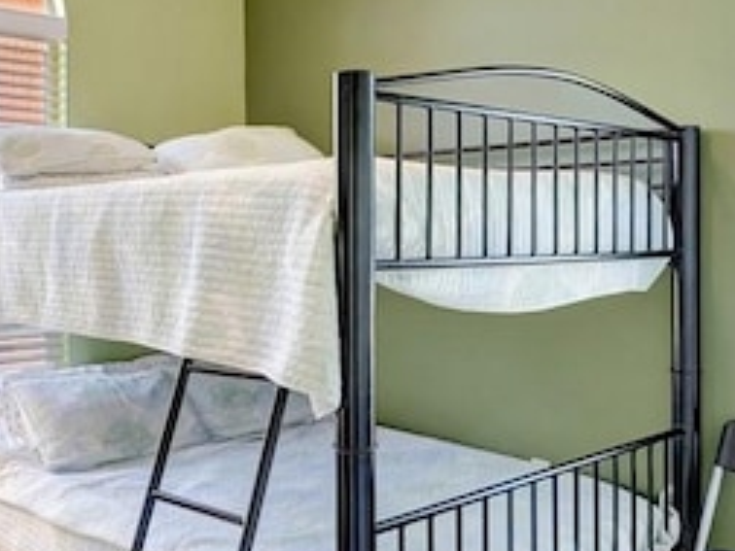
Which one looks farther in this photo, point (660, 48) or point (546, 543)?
point (660, 48)

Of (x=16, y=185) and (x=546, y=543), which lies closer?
(x=546, y=543)

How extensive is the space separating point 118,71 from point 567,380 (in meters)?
2.14

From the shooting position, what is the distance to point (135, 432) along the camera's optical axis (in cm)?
304

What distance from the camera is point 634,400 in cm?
296

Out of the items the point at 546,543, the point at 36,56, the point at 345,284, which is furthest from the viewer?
the point at 36,56

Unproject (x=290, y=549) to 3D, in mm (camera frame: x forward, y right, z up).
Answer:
(2184, -191, -655)

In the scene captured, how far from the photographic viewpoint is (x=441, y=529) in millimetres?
2427

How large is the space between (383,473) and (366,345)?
1303mm

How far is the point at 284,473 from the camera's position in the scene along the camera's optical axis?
2.85 meters

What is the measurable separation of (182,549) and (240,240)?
867mm

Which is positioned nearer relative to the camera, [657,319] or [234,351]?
[234,351]

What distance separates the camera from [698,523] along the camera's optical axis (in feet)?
9.08

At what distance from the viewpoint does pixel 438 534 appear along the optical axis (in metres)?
2.39

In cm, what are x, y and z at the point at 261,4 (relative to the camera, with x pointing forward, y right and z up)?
(412, -49, 122)

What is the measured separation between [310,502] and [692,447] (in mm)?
1121

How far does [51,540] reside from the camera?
263 cm

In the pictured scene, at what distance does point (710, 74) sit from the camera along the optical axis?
2806 millimetres

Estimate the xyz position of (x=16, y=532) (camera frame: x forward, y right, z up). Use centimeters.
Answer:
(276, -110, -80)

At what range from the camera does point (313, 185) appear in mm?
1684

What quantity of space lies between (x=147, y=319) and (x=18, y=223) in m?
0.74

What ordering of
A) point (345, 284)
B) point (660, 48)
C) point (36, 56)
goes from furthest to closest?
point (36, 56)
point (660, 48)
point (345, 284)

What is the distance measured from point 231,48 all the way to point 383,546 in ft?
8.40
